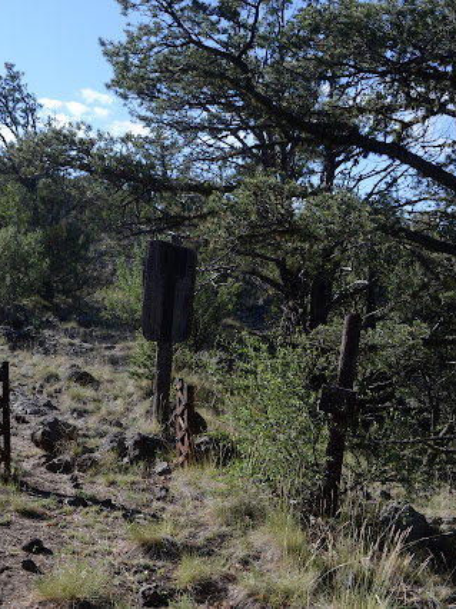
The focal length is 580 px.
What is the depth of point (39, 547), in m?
5.74
